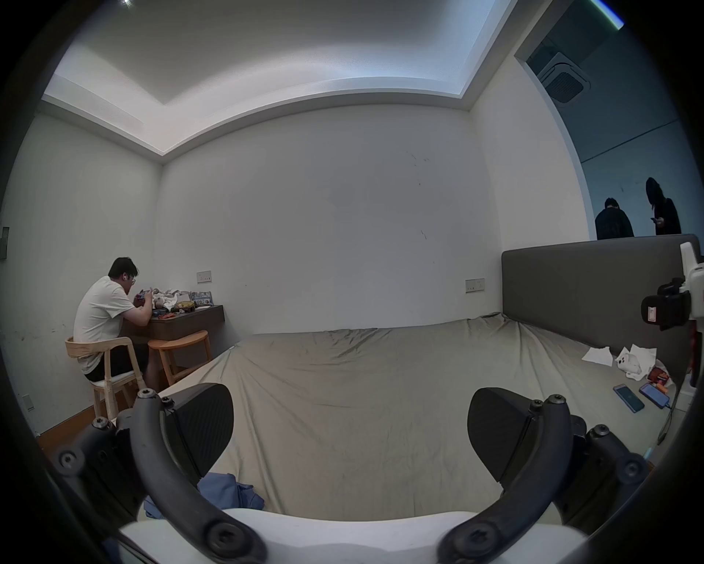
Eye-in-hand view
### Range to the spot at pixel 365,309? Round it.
approximately 146 centimeters

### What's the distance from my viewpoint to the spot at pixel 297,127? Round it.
approximately 139 centimeters

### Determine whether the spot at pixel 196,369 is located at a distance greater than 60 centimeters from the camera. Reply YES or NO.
YES

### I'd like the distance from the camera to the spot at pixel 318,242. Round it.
approximately 145 centimeters

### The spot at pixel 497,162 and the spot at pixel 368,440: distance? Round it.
approximately 191 centimeters

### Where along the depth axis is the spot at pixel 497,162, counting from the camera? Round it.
approximately 121 centimeters

